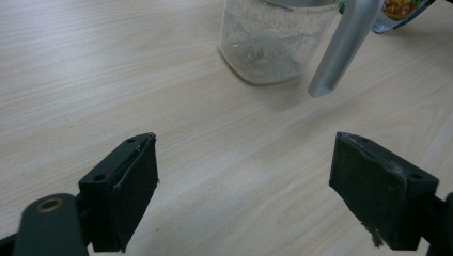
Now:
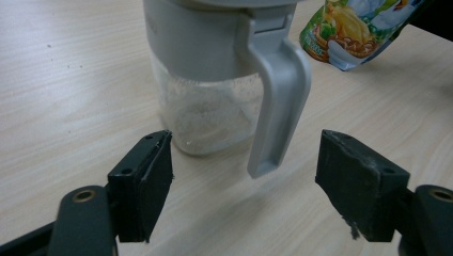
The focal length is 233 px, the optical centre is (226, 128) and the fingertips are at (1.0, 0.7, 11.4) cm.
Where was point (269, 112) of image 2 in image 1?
[348, 26]
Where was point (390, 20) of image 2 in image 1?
out of view
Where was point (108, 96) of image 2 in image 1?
[172, 34]
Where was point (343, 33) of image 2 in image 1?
out of view
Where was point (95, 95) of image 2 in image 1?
[160, 32]
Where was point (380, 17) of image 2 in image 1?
out of view
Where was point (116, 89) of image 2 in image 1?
[178, 29]
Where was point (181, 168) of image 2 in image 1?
[242, 93]
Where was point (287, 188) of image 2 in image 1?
[333, 116]
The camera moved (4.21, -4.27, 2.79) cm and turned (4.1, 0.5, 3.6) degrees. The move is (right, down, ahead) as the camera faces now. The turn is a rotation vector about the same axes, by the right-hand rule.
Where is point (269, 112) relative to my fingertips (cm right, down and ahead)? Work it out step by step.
Match in image 1: (348, 26)
Lens distortion: small
Without the rotation = (348, 26) rotated by (-4.1, -0.5, -3.6) degrees = (336, 39)
Parallax in y = 39 − 112 = -73 px
Pixels from centre = 39 − 128 = -89 px
Depth = (focal length × move down − pixels from centre × move ahead) / parallax = (233 × (-4.27) − (-89) × 2.79) / (-73) = (-994.91 − (-248.31)) / (-73) = -746.6 / (-73) = 10.2 cm
Right of the camera = (x − centre x) × depth / focal length = (269 − 226) × 10.2 / 233 = 1.9 cm
Down from the camera = (y − centre y) × depth / focal length = (112 − 128) × 10.2 / 233 = -0.7 cm
Offset = (right, down, depth) − fingertips = (1.9, -0.7, 10.2) − (1.0, 0.7, 11.4) = (0.9, -1.4, -1.2) cm
Between the fingers? maybe
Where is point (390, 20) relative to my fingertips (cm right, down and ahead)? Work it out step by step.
Match in image 1: out of view, so can't triangulate
Depth by eye ≈ 22.7 cm
Right of the camera ≈ 16.2 cm
Down from the camera ≈ -10.6 cm
Offset = (right, down, depth) − fingertips = (16.2, -10.6, 22.7) − (1.0, 0.7, 11.4) = (15.2, -11.3, 11.3) cm
Between the fingers? no
